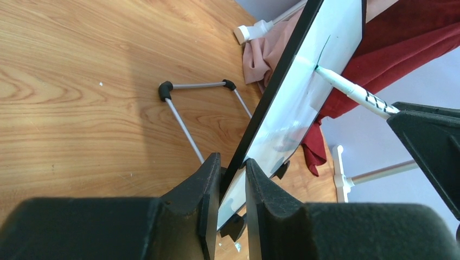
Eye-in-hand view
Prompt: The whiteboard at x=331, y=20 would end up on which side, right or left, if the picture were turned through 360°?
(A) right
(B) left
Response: A

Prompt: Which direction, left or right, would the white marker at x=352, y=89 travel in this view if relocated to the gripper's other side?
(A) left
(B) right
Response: A

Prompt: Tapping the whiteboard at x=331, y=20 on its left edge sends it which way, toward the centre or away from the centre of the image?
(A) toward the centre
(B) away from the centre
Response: B

